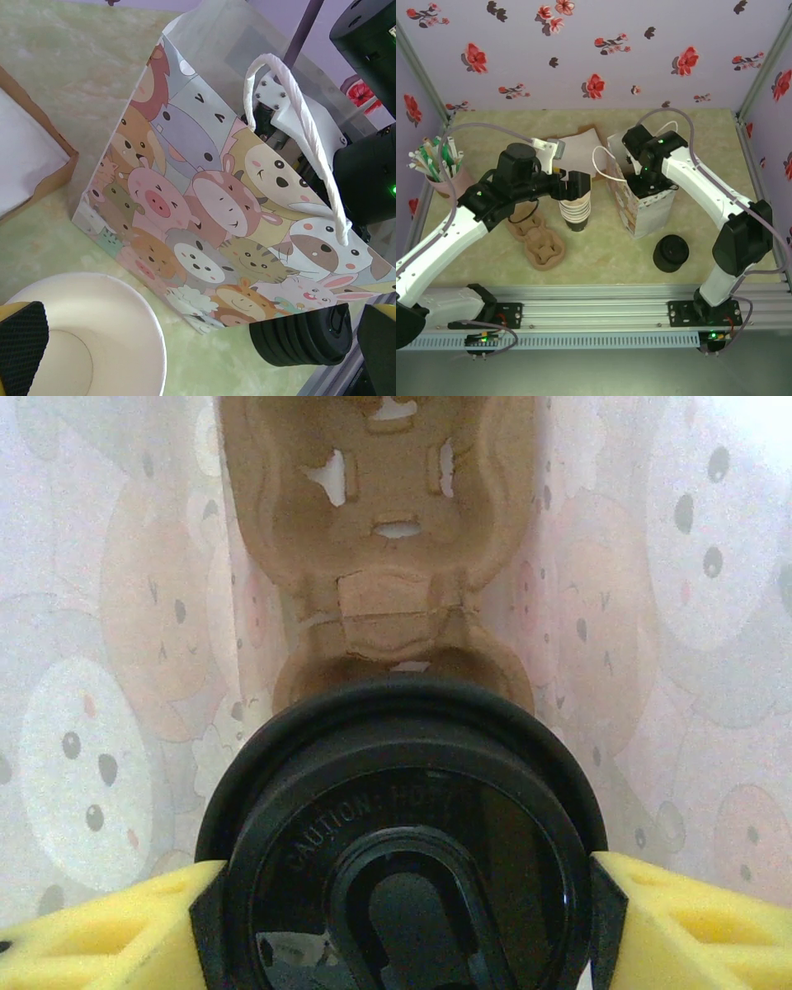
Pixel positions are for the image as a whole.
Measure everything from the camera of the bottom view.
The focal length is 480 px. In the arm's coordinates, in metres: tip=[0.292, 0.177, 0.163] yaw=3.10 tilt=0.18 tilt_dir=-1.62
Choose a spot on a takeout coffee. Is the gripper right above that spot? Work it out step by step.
Takeout coffee: pixel (403, 854)
Spot straight below the gripper: (408, 882)
Offset right in the picture ~ -0.001 m
Offset up in the picture ~ 0.011 m
Picture right, in the arm's axes = (cos(yaw), sin(yaw)) = (cos(3.10), sin(3.10)) = (-0.999, 0.042)
Picture up, in the arm's axes = (-sin(yaw), cos(yaw)) = (-0.042, -0.999)
Move = offset right * picture right + offset up * picture up = -0.001 * (-0.999, 0.042) + 0.011 * (-0.042, -0.999) = (0.001, -0.011) m
Target = tip + move = (0.292, 0.177) + (0.001, -0.011) = (0.293, 0.166) m
Length of the move = sqrt(0.001**2 + (-0.011)**2) = 0.011 m
Lined up (within 0.02 m)? 0.011 < 0.02, so yes
